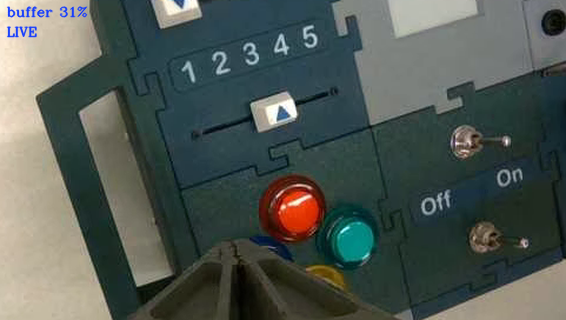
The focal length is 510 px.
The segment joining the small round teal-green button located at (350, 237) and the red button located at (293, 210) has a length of 3.2 centimetres.
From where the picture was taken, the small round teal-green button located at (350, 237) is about 25.0 centimetres away.
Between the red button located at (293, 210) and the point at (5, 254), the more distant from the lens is the point at (5, 254).
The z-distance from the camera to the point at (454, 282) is 28.7 centimetres.
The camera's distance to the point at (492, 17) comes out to 28.0 centimetres.
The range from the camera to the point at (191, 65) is 22.3 centimetres.
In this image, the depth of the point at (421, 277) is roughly 27.9 centimetres.
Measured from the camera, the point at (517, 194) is 29.6 centimetres away.
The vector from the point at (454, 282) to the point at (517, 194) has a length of 5.9 centimetres.
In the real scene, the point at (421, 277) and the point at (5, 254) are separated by 23.3 centimetres, point to point.
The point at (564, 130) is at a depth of 30.3 centimetres.
